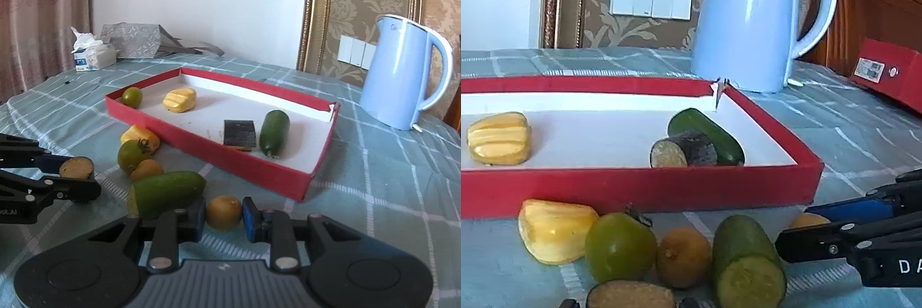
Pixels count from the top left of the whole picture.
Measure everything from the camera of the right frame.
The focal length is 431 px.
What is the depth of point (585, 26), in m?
0.76
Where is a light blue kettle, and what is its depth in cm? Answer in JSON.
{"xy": [755, 13], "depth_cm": 54.1}
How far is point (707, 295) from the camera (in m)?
0.21
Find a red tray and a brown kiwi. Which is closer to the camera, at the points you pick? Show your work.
Red tray: pixel (577, 191), depth ≈ 24.6 cm
Brown kiwi: pixel (683, 258), depth ≈ 20.1 cm
Comparison: 20.1 < 24.6
Closer: brown kiwi
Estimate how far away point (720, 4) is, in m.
0.56
